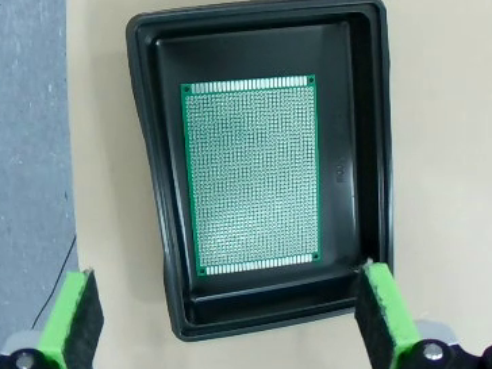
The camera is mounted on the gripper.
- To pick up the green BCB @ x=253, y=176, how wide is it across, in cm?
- 7.8 centimetres
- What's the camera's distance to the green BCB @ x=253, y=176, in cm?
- 28.8 centimetres
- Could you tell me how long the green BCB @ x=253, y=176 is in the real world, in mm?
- 118 millimetres
